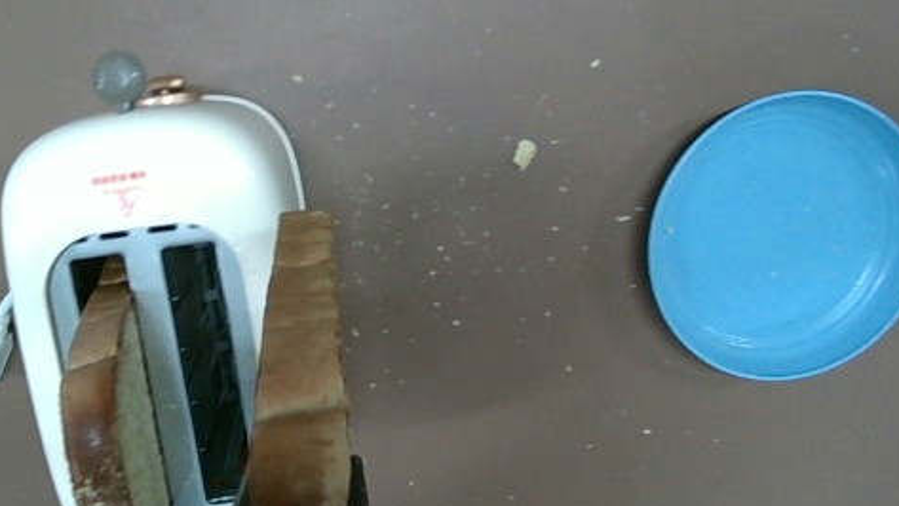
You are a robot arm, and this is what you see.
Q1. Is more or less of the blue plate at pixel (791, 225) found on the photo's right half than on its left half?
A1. More

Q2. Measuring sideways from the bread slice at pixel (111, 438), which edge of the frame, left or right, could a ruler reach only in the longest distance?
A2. Right

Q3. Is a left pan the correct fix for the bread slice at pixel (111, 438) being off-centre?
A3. Yes

